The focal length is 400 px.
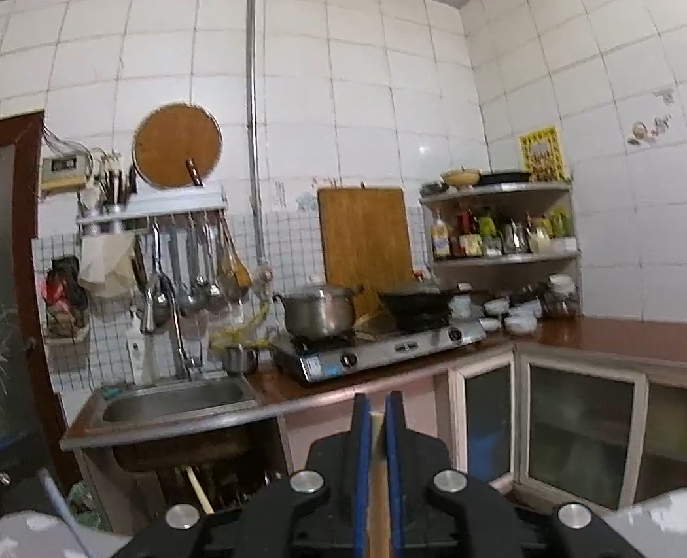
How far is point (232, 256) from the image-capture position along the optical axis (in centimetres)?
152.7

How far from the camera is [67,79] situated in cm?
126.5

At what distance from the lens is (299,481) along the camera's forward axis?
7.7cm

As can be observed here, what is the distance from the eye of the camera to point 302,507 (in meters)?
0.070

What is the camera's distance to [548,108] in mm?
1728

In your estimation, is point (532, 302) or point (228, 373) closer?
point (228, 373)

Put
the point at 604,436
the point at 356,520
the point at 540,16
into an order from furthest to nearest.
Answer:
the point at 540,16, the point at 604,436, the point at 356,520

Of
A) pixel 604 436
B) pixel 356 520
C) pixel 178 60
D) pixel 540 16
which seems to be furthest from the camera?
pixel 540 16

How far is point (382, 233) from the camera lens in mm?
1833

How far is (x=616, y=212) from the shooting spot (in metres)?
1.478

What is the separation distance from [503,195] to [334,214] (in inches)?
31.87

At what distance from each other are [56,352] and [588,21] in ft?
9.019

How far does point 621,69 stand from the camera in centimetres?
130.2

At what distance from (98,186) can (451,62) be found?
1.982 metres

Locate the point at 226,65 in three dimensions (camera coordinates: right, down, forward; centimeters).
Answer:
(-53.2, -94.8, 156.6)

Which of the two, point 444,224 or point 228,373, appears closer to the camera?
point 228,373

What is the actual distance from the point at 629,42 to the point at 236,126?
1.784 m

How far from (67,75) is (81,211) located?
2.136 feet

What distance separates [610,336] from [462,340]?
576 millimetres

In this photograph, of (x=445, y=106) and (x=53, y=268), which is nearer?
(x=53, y=268)

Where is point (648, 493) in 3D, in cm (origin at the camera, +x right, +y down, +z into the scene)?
(98.3, 69.6, 89.3)

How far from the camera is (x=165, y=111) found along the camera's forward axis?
4.716ft

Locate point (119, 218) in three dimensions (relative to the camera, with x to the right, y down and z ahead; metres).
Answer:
(-0.824, -0.229, 1.307)
